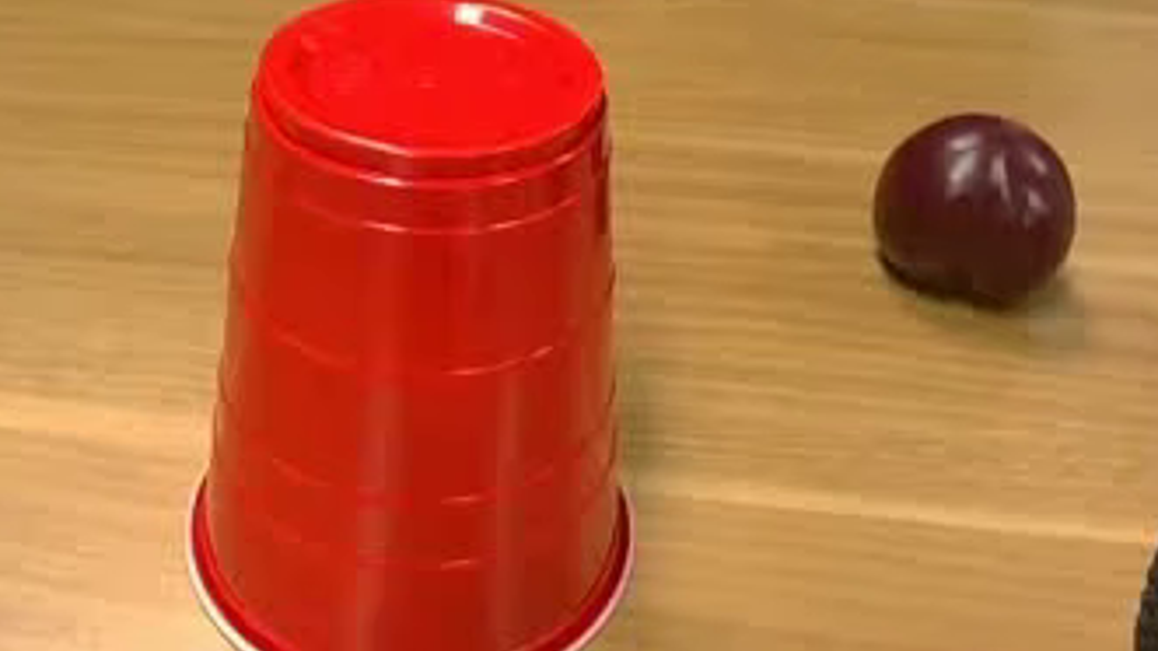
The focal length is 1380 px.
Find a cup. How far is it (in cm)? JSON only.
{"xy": [411, 526], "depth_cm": 24.4}
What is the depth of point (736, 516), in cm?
30.7
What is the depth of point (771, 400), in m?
0.342
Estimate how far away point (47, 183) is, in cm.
40.2
